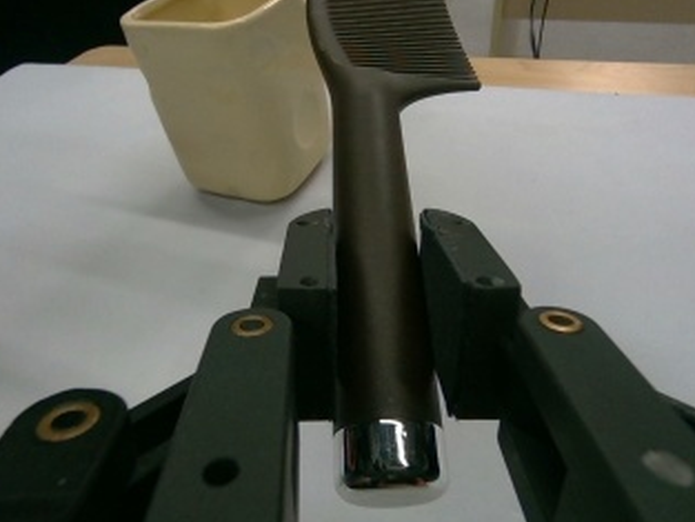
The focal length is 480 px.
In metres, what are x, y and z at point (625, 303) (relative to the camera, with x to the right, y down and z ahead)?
(0.126, 0.019, 0.218)

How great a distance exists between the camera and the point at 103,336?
0.238 metres

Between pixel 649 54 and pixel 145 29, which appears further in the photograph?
pixel 649 54

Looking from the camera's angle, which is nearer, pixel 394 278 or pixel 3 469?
pixel 3 469

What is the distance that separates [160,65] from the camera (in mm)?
245

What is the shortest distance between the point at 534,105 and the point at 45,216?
34.9 cm

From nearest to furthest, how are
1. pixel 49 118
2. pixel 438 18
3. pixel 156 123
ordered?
pixel 438 18, pixel 156 123, pixel 49 118

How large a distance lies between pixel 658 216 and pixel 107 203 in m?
0.332

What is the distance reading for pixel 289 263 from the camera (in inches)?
3.21

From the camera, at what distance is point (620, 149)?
301mm

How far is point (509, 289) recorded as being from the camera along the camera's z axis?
0.072 meters

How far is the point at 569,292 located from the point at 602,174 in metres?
0.101

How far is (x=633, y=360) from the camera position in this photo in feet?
0.646

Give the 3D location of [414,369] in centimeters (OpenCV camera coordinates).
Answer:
(1.1, 1.8, 8.0)

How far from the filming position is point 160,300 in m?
0.251

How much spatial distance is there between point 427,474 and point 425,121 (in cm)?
31.4

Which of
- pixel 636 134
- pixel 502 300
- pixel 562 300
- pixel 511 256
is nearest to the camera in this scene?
pixel 502 300

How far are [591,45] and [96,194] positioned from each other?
1447mm

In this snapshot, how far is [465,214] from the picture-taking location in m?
0.273

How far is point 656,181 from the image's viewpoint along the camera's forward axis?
277 millimetres

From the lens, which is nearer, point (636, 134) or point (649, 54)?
point (636, 134)

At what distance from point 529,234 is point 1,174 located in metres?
0.387

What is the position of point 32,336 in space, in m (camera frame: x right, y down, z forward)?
(-0.161, 0.039, 0.243)
